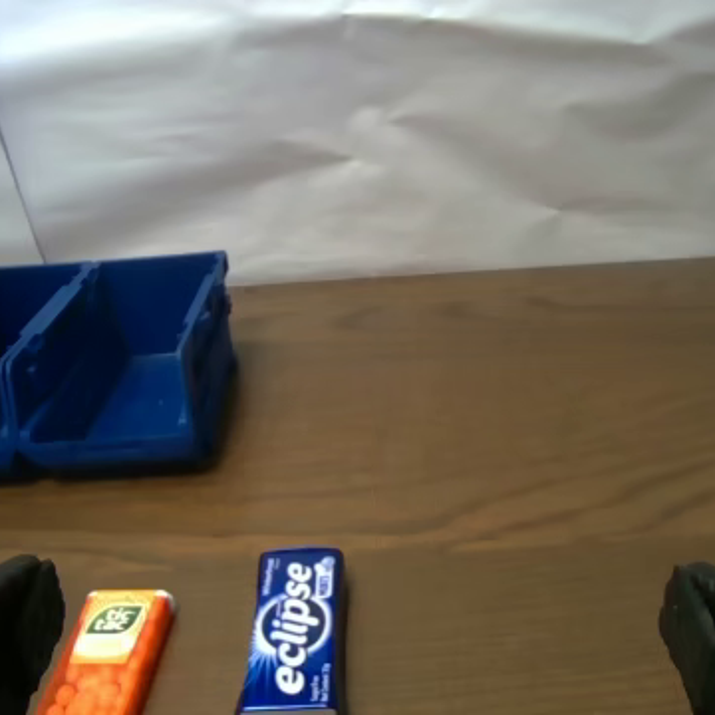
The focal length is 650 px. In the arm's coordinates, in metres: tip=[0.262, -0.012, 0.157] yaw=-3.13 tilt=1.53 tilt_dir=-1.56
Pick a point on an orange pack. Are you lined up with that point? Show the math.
Orange pack: at (104, 646)
Going straight down, the gripper lands: below the image
Offset right in the image ≈ -0.119 m
Offset up in the image ≈ 0.095 m
Image right, in the arm's axes = (cos(yaw), sin(yaw)) = (cos(-3.13), sin(-3.13)) = (-1.000, -0.012)
Image up, in the arm's axes = (-sin(yaw), cos(yaw)) = (0.012, -1.000)
Move = offset right * image right + offset up * image up = -0.119 * (-1.000, -0.012) + 0.095 * (0.012, -1.000) = (0.120, -0.094) m
Target = tip + move = (0.262, -0.012) + (0.120, -0.094) = (0.382, -0.106) m
Distance to move = sqrt(0.120^2 + (-0.094)^2) = 0.152 m
Lined up (within 0.02 m)? 0.152 >= 0.02, so no
